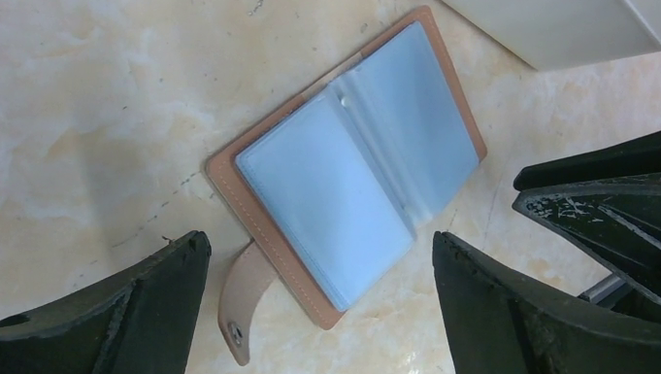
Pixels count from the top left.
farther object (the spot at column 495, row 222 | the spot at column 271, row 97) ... spot at column 495, row 222
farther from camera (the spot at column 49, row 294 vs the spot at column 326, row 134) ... spot at column 326, row 134
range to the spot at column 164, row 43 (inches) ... 6.6
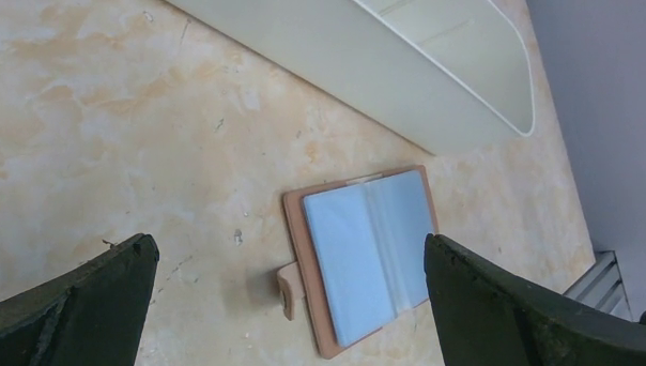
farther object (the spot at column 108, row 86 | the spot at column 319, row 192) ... spot at column 319, row 192
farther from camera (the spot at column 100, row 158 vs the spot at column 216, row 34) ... spot at column 216, row 34
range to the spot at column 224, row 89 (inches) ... 10.6
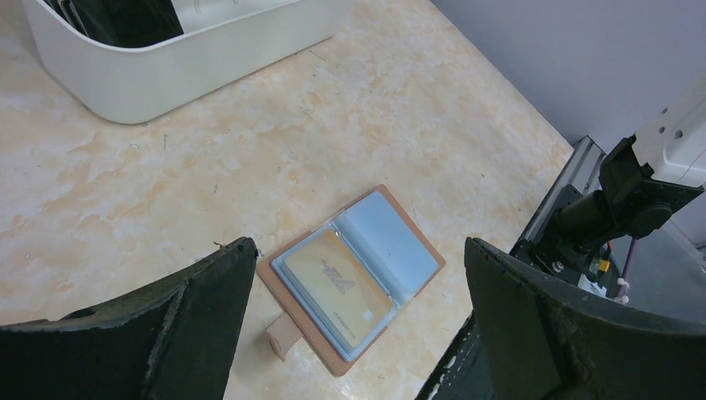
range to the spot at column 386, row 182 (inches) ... 15.2
